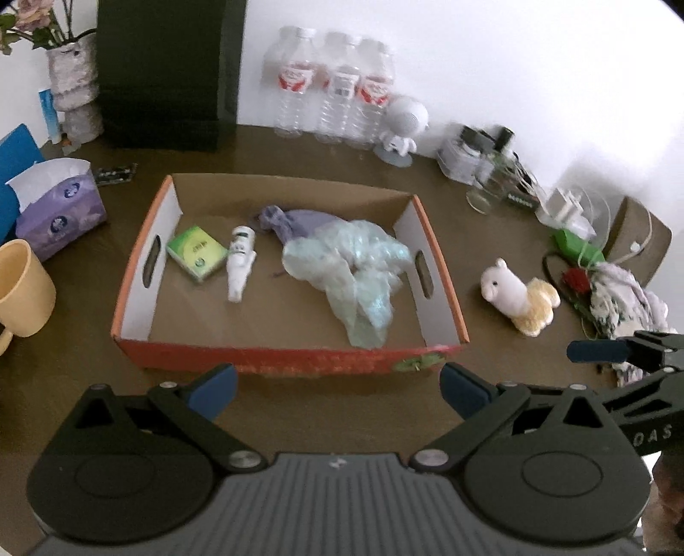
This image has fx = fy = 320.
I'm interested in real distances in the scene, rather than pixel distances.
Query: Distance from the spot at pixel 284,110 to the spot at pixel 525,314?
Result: 52.6 cm
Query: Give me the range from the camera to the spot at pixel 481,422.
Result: The depth is 7.2 cm.
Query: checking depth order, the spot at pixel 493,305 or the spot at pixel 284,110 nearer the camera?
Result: The spot at pixel 493,305.
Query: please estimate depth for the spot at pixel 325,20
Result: Roughly 41.3 cm from the viewpoint.
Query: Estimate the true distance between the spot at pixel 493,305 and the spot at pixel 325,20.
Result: That's roughly 55.0 cm.
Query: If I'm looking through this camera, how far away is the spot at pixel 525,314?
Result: It's roughly 38.1 cm from the lens.
